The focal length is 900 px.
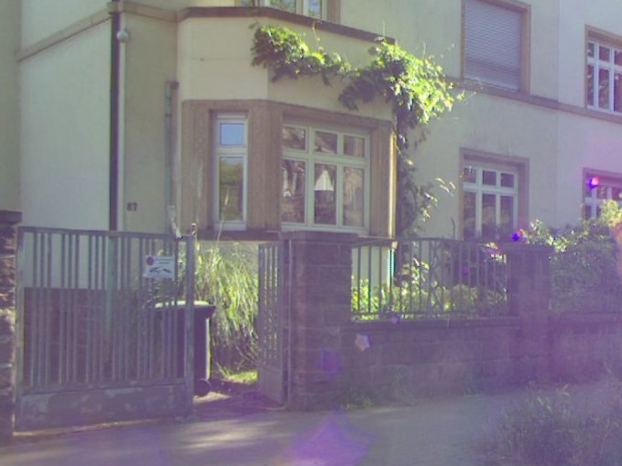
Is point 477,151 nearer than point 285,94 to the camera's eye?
No

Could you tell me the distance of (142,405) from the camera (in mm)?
8405

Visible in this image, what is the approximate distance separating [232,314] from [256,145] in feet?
8.95

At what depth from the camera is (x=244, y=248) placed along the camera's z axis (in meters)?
13.6

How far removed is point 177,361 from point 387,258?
6.84 metres

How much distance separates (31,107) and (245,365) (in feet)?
24.1

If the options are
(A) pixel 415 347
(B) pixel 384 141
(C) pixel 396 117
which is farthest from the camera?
(C) pixel 396 117

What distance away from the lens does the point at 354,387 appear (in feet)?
31.3

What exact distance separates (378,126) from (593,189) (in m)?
7.96

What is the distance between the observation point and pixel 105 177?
14.1 metres

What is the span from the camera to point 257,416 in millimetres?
8642

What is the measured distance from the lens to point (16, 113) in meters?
17.2

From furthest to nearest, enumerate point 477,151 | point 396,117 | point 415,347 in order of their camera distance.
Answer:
point 477,151, point 396,117, point 415,347

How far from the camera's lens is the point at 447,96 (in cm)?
1728

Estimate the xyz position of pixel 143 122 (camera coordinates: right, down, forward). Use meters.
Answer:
(-2.41, -1.56, 13.84)

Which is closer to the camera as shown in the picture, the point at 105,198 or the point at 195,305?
the point at 195,305

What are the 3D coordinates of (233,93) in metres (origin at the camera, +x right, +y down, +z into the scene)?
(-1.10, -1.99, 13.74)

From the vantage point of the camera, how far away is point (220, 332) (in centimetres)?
1210

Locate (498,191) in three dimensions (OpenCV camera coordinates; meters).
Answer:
(3.93, -0.85, 18.58)

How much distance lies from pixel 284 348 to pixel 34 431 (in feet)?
8.55

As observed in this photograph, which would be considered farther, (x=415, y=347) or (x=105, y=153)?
(x=105, y=153)

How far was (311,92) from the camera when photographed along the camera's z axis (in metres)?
14.1

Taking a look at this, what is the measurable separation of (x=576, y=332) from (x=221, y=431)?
230 inches
